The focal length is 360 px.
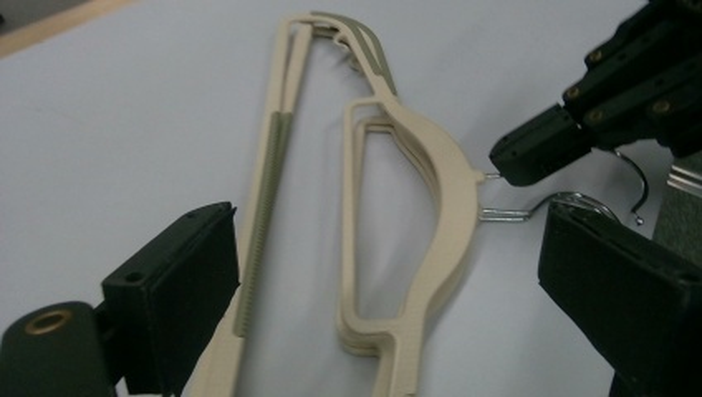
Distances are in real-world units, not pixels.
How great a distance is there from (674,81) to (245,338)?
206mm

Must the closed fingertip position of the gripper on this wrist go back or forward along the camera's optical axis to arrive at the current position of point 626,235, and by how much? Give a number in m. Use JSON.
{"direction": "back", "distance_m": 0.040}

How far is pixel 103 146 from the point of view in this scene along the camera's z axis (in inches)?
9.77

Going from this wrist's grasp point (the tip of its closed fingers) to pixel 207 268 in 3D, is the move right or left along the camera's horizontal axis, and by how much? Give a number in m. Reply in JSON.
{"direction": "left", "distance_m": 0.042}

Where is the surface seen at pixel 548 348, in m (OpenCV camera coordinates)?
(0.091, 0.069, 0.164)

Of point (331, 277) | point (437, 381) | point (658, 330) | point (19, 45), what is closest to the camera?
point (658, 330)

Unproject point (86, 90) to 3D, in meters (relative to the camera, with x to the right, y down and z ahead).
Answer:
(-0.214, -0.088, 0.287)

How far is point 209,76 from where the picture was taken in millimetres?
294

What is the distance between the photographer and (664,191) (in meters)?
0.215

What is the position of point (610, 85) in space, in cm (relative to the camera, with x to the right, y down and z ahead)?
(11.6, -5.1, 16.0)

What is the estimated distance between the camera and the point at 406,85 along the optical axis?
0.282m

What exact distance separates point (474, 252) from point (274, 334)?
11.2cm

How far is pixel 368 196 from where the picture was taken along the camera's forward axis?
0.218 meters

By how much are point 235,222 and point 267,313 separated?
0.060 metres

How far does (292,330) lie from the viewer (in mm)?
171

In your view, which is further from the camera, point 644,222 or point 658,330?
point 644,222

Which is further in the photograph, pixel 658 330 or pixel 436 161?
pixel 436 161

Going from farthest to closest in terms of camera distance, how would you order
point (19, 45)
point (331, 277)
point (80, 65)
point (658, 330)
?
point (19, 45), point (80, 65), point (331, 277), point (658, 330)

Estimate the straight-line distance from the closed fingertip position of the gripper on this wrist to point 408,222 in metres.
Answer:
0.096

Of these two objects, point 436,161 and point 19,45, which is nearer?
point 436,161

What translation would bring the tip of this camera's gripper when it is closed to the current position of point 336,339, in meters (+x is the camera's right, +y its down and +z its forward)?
(-0.016, 0.059, 0.054)

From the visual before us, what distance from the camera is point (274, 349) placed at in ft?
0.545

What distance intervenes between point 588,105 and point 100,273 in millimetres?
259

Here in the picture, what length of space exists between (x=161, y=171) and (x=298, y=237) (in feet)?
0.351

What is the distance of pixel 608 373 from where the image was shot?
0.158m

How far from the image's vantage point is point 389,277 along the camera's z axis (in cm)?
18.6

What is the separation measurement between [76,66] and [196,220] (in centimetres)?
32.0
